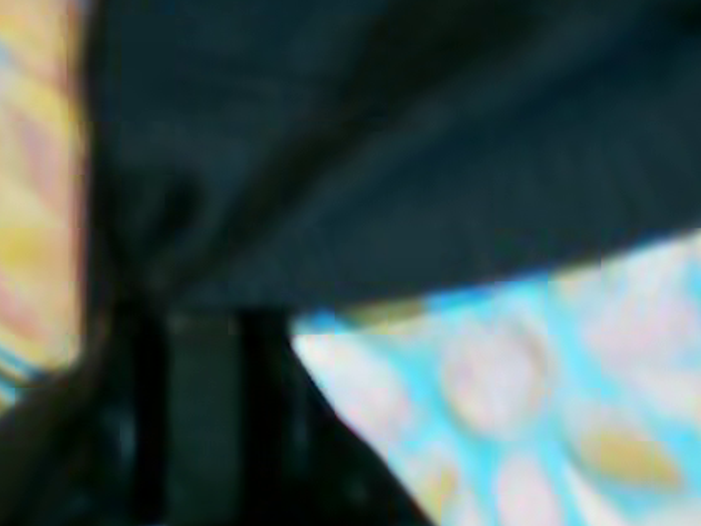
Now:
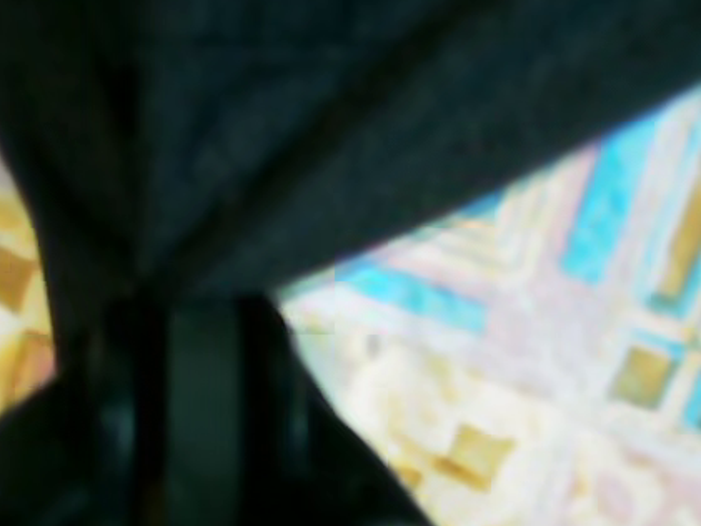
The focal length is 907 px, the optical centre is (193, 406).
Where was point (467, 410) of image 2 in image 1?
out of view
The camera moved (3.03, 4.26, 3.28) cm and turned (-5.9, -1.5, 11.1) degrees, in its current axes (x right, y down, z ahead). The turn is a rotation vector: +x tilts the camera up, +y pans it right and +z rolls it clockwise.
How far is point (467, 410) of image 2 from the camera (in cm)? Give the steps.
Same point in image 1: out of view, so can't triangulate
Depth by eye ≈ 12.5 cm
